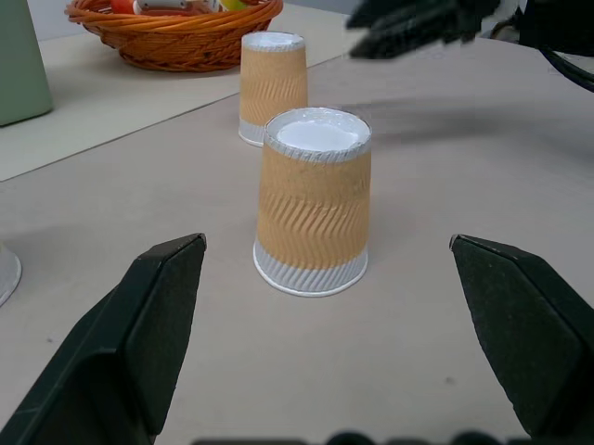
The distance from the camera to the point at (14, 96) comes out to 34.7 cm.
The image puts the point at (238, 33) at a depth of 45.2 cm.
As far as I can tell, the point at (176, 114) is 38.0 cm from the camera.
